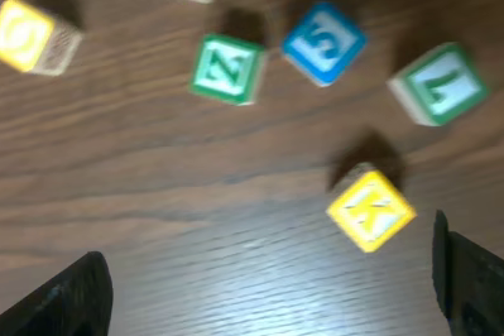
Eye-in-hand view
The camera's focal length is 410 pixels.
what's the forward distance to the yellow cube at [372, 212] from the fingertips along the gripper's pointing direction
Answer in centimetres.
9.4 cm forward.
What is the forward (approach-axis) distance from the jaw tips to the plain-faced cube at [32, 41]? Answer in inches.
Around 5.5 in forward.
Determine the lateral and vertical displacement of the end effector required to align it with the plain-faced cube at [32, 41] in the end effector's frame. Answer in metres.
It's 0.120 m left and 0.025 m up.
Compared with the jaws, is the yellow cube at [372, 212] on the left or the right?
Hmm, right.
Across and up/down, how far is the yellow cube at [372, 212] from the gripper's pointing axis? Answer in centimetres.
It's 5.4 cm right and 4.9 cm down.
